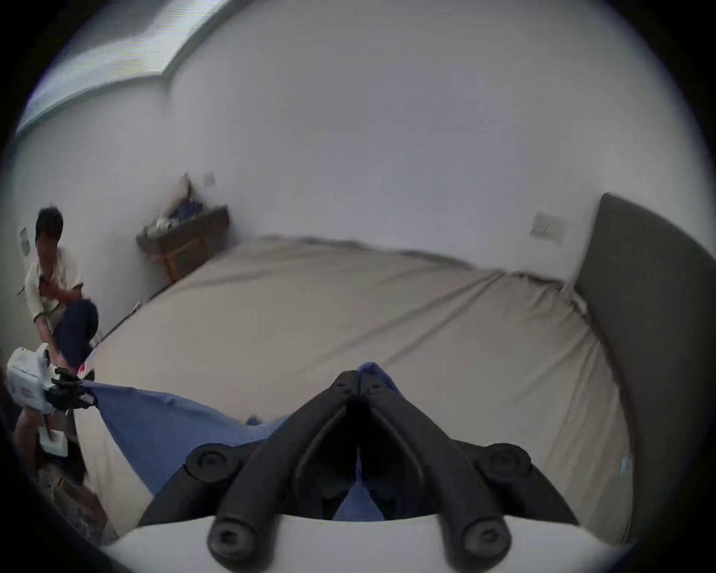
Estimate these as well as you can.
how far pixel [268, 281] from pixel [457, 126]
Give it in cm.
Roughly 102 cm.

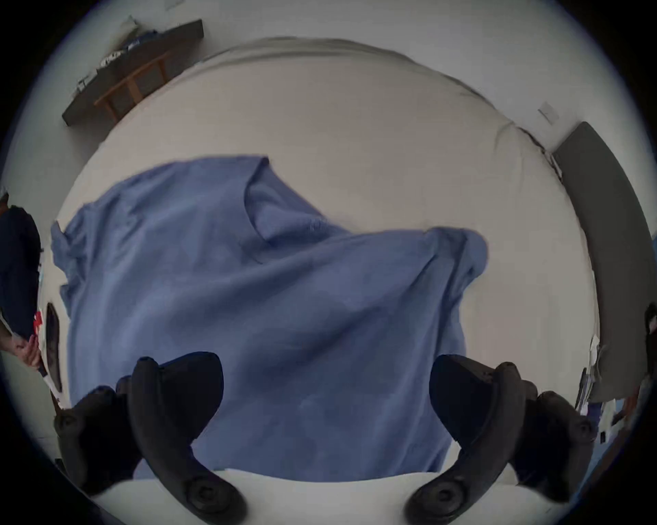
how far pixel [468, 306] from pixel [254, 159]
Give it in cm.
Roughly 29 cm.

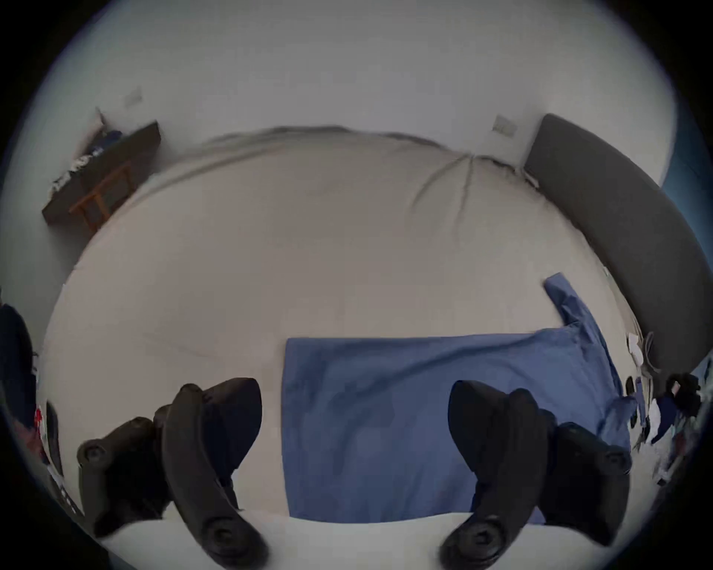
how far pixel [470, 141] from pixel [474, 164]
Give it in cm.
Roughly 31 cm.

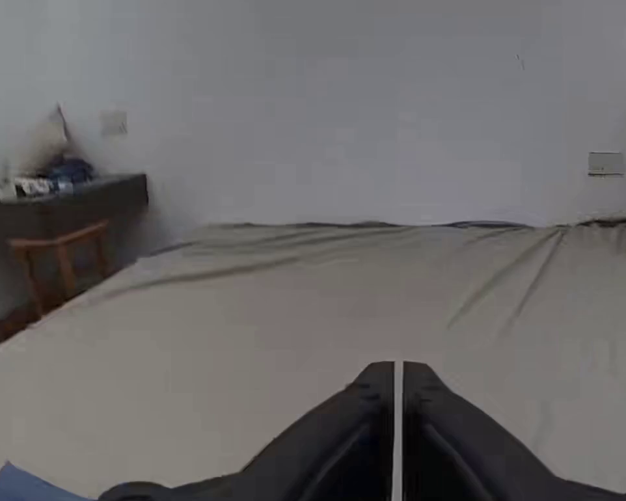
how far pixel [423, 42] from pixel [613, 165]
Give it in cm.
Roughly 94 cm.

